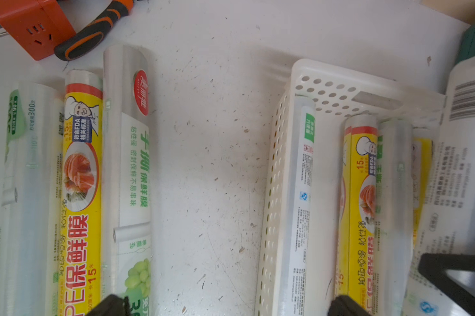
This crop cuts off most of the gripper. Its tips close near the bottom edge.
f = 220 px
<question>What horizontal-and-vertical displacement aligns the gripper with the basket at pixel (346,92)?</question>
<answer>0.143 m to the right, 0.063 m up</answer>
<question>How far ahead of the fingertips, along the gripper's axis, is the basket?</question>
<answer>0.218 m</answer>
